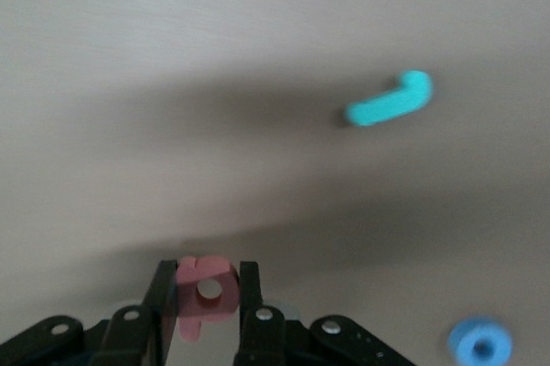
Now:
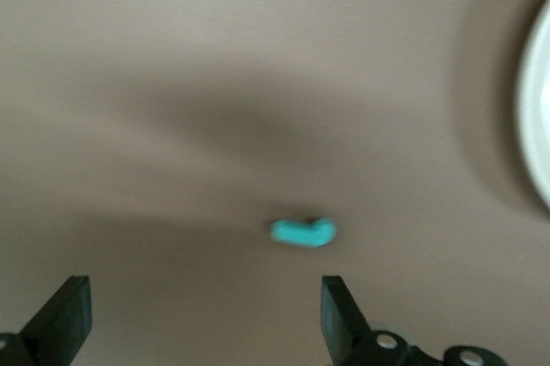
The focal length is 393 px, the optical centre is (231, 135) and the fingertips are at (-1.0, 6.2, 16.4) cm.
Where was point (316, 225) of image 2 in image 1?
[401, 84]
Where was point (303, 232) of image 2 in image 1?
[390, 100]
